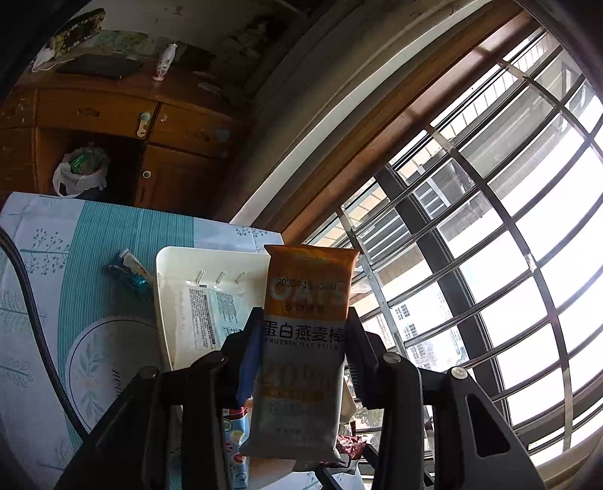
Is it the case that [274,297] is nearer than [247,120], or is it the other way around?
[274,297]

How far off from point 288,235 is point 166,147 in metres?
0.539

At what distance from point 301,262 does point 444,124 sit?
0.641m

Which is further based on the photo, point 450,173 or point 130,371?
point 450,173

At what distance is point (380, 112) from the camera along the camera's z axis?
1.654ft

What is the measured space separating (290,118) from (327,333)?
2.022 ft

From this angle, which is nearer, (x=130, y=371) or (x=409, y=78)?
(x=130, y=371)

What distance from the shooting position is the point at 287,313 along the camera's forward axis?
9.0cm

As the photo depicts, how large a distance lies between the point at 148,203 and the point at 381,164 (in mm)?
880

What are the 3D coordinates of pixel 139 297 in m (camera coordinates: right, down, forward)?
(-0.231, 0.059, 0.272)

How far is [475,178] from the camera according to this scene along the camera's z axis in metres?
0.403

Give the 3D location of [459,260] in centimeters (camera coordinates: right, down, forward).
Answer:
(36.1, 1.0, 43.5)

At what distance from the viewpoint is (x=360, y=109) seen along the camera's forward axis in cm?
52.7

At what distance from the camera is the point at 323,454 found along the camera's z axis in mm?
64

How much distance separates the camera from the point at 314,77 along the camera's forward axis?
1.596 feet

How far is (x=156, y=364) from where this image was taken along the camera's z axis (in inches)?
9.39

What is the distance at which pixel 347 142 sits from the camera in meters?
0.586

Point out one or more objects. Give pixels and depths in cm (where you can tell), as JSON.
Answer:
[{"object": "blue-wrapped snack", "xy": [130, 273], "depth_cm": 26.9}, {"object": "black cable", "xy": [30, 302]}, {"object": "white bin", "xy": [166, 264], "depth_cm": 28.4}, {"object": "teal patterned tablecloth", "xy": [94, 234]}]
